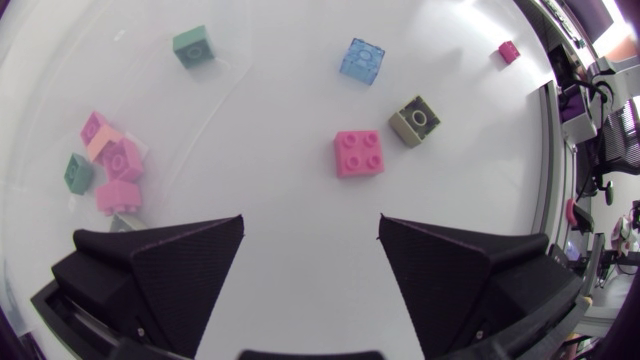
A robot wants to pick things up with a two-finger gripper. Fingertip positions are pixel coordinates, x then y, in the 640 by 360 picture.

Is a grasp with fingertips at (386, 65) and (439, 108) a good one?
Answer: No

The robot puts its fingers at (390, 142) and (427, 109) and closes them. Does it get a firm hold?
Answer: Yes

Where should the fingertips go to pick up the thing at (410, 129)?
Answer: [[385, 97], [433, 152]]

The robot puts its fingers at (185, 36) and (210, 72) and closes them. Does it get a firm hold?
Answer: Yes

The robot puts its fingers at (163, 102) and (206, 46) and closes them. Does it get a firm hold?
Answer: No

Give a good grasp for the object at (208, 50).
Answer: [[175, 79], [217, 29]]

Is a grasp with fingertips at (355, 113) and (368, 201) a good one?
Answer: Yes

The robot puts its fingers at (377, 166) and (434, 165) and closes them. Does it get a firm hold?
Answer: No

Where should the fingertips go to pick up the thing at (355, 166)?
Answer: [[321, 156], [388, 155]]

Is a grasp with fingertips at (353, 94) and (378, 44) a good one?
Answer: Yes

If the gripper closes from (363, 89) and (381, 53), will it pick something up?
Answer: Yes

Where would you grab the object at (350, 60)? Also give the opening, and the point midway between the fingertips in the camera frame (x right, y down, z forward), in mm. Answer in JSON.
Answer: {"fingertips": [[334, 53], [387, 76]], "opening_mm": 54, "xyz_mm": [47, -91, 192]}

